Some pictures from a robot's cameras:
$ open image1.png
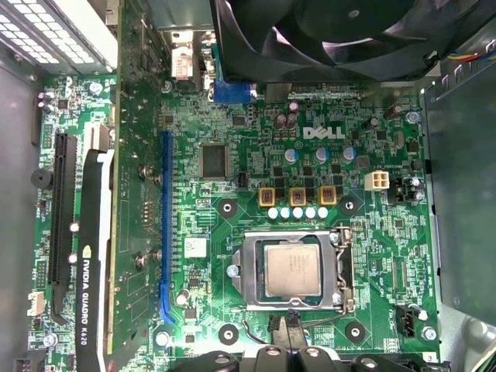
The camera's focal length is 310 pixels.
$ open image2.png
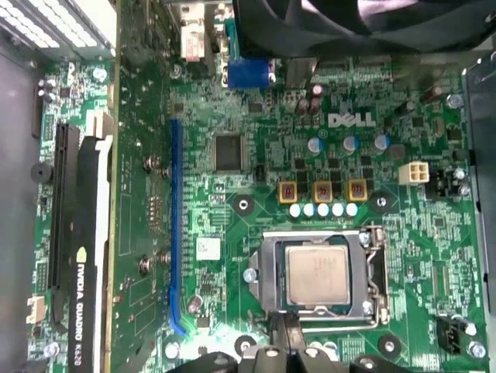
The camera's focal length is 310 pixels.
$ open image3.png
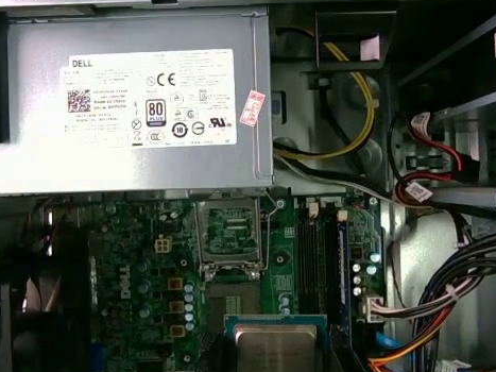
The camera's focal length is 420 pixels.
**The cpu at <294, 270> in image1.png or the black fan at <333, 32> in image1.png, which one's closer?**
The black fan.

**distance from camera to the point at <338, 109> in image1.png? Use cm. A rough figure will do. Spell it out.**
Twenty centimetres.

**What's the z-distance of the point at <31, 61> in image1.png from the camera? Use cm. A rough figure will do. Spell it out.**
Eighteen centimetres.

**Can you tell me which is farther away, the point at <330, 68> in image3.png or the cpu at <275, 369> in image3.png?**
The point at <330, 68> in image3.png.

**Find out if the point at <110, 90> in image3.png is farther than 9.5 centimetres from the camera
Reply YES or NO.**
YES.

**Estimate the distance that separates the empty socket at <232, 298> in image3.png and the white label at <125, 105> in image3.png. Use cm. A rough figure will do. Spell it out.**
Nineteen centimetres.

